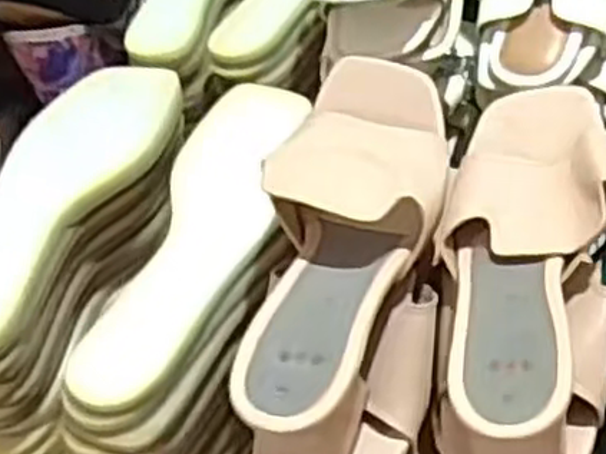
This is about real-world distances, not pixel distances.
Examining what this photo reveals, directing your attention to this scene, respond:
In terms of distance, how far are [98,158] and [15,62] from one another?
0.786ft

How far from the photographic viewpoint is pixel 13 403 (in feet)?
1.852

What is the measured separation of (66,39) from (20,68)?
0.152 feet

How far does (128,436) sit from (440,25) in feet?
1.136

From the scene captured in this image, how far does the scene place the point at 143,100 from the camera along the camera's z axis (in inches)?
25.34

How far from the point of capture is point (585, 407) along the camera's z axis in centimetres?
46.6

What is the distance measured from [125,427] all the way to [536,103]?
0.289 meters

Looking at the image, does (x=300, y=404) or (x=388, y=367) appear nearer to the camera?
(x=300, y=404)

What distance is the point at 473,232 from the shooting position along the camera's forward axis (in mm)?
503

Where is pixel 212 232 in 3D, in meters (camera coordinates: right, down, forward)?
(-0.050, 0.004, 0.561)

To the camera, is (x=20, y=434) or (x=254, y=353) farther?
(x=20, y=434)

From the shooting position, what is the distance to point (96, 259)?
63.4 cm

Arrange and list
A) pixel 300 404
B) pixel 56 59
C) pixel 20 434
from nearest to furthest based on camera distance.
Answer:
pixel 300 404
pixel 20 434
pixel 56 59

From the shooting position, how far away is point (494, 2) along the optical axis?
0.623 m

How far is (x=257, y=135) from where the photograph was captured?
2.027 feet

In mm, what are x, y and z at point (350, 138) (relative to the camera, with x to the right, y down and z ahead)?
(27, -48, 524)

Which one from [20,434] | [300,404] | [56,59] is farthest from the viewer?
[56,59]

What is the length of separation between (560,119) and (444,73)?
0.185 m

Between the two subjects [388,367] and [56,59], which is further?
[56,59]

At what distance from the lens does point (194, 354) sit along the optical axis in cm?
53.0

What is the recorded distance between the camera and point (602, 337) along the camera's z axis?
47.0 centimetres

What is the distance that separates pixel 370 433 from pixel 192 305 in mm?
120

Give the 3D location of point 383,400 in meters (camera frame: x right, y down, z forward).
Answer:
(0.042, 0.090, 0.489)
